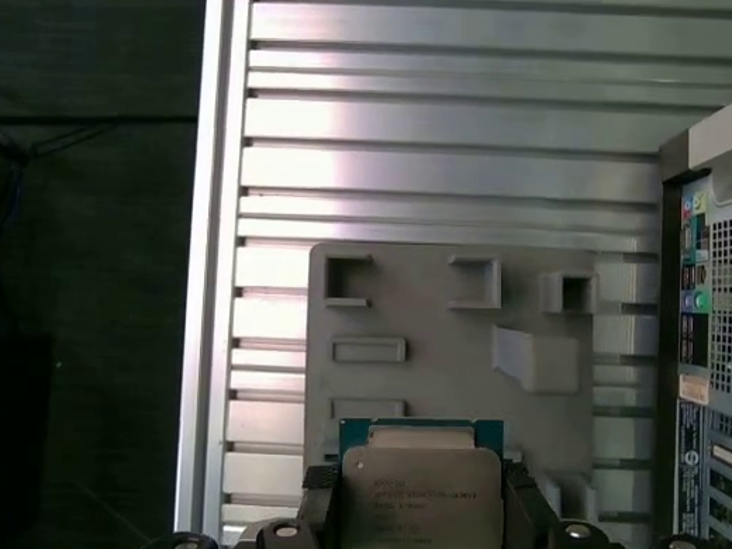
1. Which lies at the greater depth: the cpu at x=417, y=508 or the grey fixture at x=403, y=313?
the grey fixture
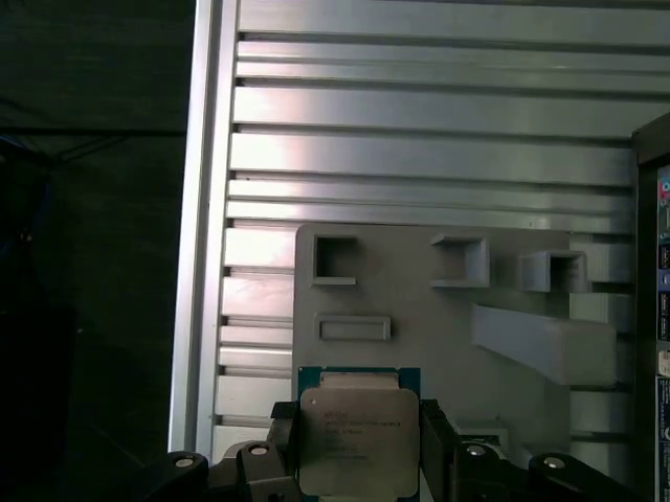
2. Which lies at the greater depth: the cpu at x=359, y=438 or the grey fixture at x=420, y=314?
the grey fixture
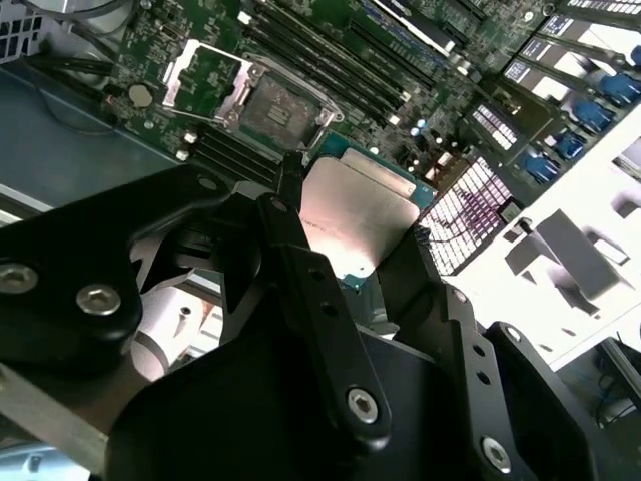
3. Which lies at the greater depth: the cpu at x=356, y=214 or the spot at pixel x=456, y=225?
the spot at pixel x=456, y=225
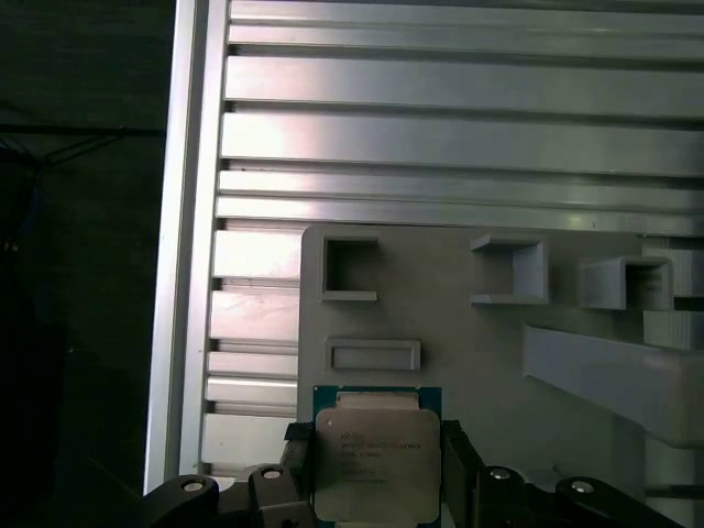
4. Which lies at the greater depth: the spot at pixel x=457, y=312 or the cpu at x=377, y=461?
the spot at pixel x=457, y=312
